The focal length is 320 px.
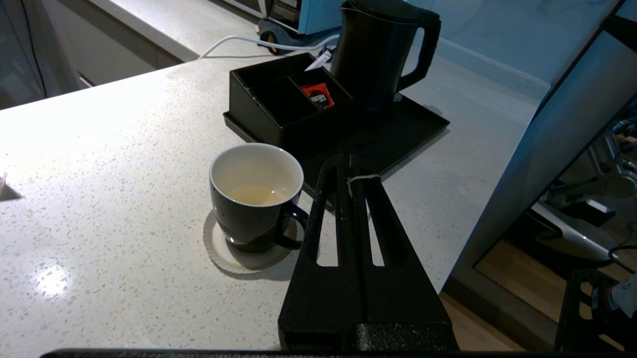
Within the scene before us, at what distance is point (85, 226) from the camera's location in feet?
1.133

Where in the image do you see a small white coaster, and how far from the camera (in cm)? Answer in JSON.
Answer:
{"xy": [234, 259], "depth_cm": 35.4}

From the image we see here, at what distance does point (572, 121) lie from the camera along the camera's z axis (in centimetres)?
82.5

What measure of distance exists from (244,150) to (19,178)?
0.273 metres

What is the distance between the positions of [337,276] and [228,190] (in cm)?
26.4

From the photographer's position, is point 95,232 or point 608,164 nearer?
point 95,232

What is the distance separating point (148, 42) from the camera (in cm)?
79.9

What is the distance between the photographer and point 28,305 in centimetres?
28.3

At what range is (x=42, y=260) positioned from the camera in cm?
31.2

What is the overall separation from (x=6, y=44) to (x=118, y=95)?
4.361ft

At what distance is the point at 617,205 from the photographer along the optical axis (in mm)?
1498

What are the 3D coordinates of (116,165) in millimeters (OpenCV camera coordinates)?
(-261, -24, 411)

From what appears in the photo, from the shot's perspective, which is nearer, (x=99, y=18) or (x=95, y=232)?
(x=95, y=232)

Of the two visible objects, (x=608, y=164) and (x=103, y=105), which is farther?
(x=608, y=164)

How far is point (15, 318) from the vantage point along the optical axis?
0.274 m

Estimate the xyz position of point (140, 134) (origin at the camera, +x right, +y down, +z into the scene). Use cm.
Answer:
(-25.6, -7.1, 45.9)

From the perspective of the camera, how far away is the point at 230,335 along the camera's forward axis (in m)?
0.299

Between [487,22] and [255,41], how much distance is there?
600 millimetres

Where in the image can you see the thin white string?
(369, 176)
